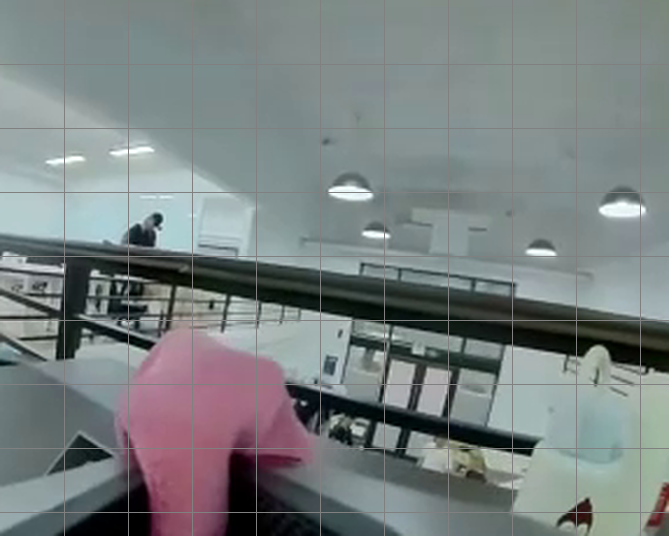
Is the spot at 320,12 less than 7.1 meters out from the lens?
Yes.
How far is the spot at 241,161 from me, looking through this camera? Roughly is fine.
Roughly 4.8 meters.
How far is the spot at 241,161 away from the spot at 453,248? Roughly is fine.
Roughly 4.1 meters.
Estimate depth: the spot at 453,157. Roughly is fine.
Roughly 5.6 meters.
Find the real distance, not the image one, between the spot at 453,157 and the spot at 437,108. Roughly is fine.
Roughly 1.3 meters.
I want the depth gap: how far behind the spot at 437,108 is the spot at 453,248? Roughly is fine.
Roughly 2.2 meters.
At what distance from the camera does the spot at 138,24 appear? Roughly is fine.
Roughly 2.5 meters.
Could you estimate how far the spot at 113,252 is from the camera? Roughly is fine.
Roughly 0.8 meters.
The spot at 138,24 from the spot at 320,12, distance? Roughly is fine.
Roughly 1.7 meters.
